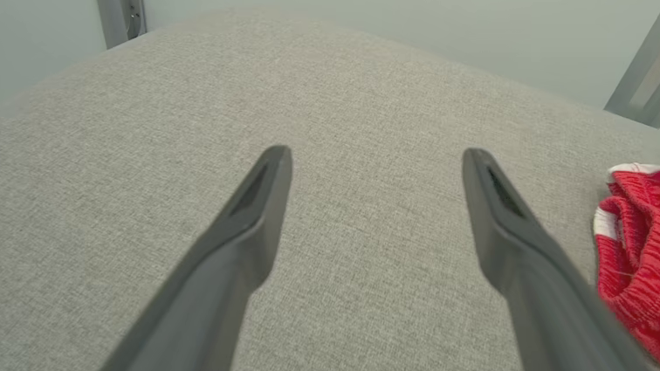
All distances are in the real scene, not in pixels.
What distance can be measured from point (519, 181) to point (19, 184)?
321 millimetres

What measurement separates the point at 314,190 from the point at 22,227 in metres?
0.160

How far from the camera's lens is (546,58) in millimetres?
670

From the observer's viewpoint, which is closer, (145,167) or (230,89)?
(145,167)

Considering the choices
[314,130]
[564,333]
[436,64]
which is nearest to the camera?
[564,333]

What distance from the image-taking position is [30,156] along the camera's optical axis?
27.8 centimetres

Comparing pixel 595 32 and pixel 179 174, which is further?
pixel 595 32

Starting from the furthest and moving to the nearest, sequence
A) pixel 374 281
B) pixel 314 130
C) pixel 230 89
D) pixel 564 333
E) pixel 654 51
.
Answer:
pixel 654 51 → pixel 230 89 → pixel 314 130 → pixel 374 281 → pixel 564 333

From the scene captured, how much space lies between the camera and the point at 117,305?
0.709 ft

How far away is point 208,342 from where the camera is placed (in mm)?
69

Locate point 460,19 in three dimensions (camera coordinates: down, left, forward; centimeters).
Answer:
(-28.5, -22.4, 68.8)

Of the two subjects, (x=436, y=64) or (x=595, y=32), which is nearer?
(x=436, y=64)

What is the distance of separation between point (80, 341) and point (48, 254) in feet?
0.180

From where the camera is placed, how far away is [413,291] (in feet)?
0.747

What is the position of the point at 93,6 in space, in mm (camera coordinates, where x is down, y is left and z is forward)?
(-332, 438, 780)

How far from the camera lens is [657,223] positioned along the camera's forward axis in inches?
8.50

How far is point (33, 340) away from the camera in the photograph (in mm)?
204

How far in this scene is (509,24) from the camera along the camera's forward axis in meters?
0.661

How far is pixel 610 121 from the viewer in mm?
394

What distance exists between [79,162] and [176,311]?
24.8 centimetres

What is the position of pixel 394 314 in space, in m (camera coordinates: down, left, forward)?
(0.064, -0.033, 0.219)

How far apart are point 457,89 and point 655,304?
245mm

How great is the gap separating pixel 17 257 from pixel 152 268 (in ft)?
0.227
